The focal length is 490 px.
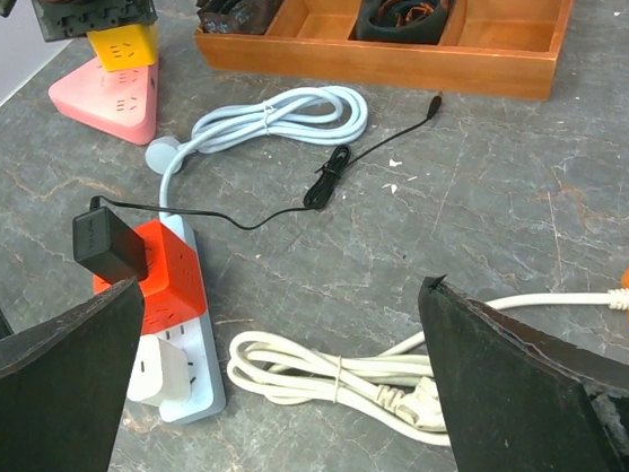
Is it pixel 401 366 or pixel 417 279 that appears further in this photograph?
pixel 417 279

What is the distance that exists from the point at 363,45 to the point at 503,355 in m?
0.385

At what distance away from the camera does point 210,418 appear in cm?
36.6

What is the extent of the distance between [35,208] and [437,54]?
0.442 meters

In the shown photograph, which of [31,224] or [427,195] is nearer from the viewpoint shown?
[427,195]

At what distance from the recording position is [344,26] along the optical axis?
1.681 ft

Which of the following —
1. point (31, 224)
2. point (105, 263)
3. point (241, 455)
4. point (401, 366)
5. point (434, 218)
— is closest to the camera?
point (105, 263)

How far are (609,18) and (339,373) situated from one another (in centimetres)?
38.3

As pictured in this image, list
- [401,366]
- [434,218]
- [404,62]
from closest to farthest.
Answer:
[401,366] → [434,218] → [404,62]

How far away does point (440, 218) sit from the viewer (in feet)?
1.285

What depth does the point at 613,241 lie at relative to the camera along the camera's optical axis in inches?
13.82

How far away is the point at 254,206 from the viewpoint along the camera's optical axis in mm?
443

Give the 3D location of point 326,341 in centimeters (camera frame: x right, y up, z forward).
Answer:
(0.9, -8.0, 37.0)

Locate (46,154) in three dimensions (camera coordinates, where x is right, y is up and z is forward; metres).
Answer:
(-0.316, 0.097, 0.555)

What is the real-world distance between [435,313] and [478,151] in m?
0.304

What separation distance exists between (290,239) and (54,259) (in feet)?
0.824

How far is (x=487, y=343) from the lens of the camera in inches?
4.02

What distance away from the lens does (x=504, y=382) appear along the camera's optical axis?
0.312 ft

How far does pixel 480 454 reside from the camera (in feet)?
0.350

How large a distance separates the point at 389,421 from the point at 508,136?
0.815ft

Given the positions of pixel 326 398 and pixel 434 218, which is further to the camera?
pixel 434 218

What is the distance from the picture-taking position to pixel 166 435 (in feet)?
1.209

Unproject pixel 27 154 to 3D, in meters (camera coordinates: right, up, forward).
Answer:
(-0.346, 0.099, 0.565)
